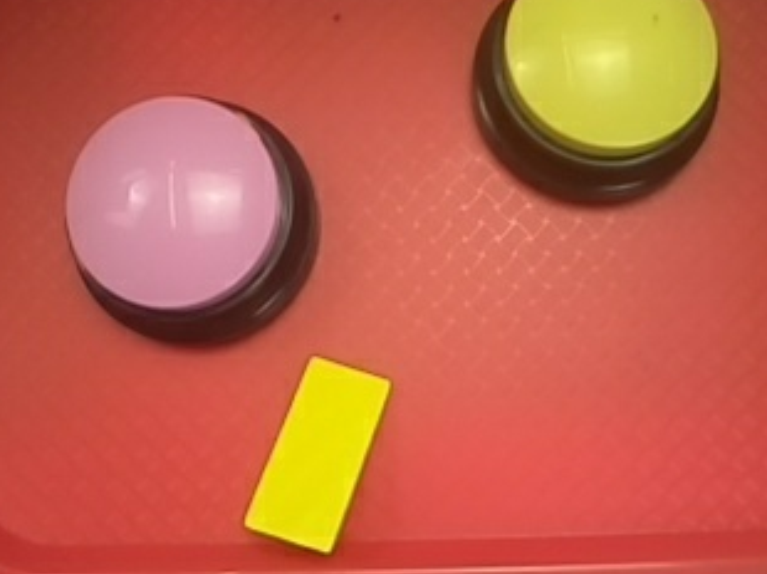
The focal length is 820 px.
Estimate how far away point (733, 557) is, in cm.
29.6
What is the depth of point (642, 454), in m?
0.31
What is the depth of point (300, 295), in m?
0.31
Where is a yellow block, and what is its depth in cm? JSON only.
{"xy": [303, 496], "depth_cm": 28.4}
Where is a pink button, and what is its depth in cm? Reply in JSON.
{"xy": [171, 201], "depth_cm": 26.7}
